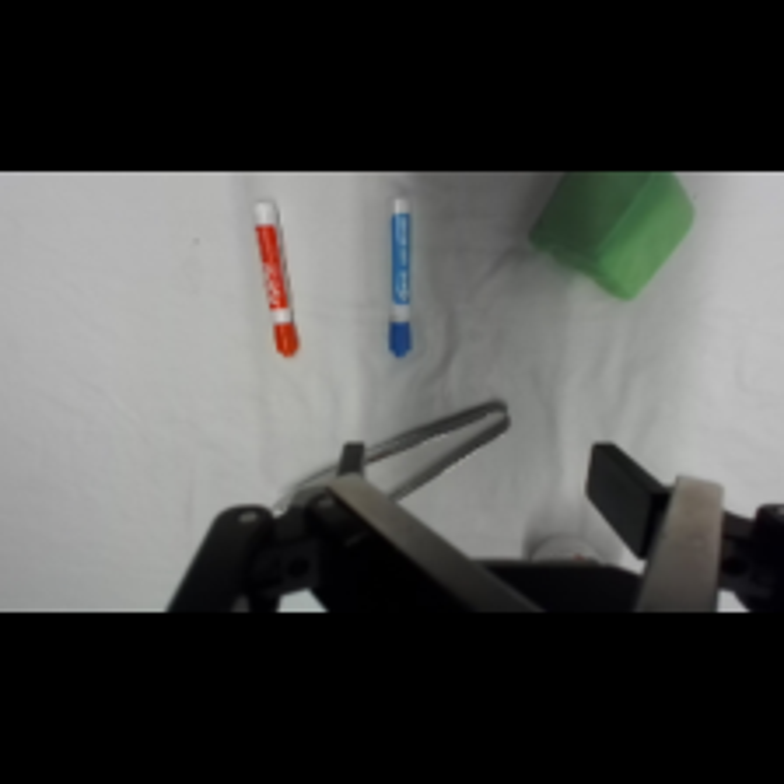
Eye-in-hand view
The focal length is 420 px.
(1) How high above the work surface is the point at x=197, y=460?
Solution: 0.0 inches.
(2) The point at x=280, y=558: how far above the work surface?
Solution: 11.5 inches.
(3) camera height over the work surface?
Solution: 14.8 inches.
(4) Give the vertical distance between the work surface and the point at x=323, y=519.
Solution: 11.4 inches.
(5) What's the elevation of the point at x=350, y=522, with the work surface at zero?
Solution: 11.4 inches.
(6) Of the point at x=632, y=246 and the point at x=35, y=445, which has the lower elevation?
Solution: The point at x=35, y=445.
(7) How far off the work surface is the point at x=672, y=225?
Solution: 1.2 inches.
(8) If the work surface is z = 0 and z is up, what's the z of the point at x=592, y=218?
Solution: 1.3 inches.
